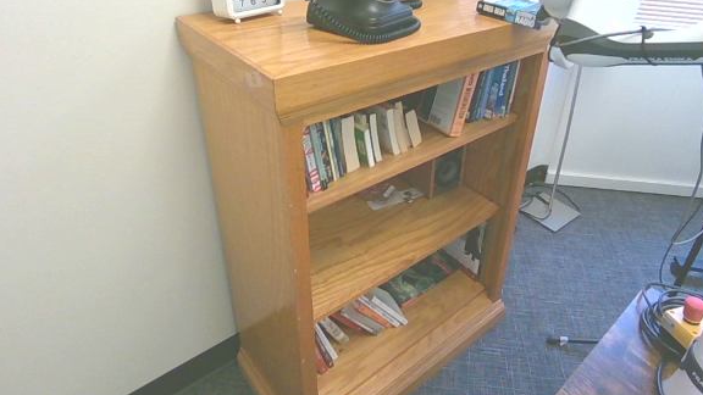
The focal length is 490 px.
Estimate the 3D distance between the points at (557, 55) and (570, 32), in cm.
17.4
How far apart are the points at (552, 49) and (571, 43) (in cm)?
16.3
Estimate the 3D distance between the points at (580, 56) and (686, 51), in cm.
14.3
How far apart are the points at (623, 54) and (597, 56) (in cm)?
3.7
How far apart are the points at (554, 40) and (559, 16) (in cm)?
5.1
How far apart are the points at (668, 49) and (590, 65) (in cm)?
12.0
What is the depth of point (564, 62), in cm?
92.4
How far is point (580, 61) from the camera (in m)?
0.755
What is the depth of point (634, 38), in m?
0.689
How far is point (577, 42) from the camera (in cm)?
73.1
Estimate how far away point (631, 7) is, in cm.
72.4
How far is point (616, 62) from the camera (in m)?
0.733
